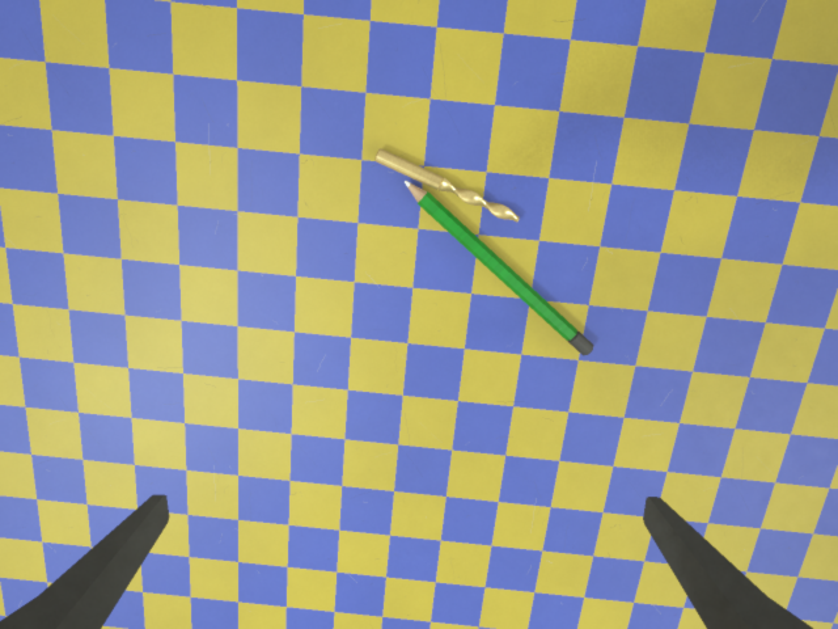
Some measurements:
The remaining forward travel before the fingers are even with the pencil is 0.130m.
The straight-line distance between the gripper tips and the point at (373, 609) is 0.220m.
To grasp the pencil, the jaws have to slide right.
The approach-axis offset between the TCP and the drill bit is 0.134m.
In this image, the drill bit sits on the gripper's right.
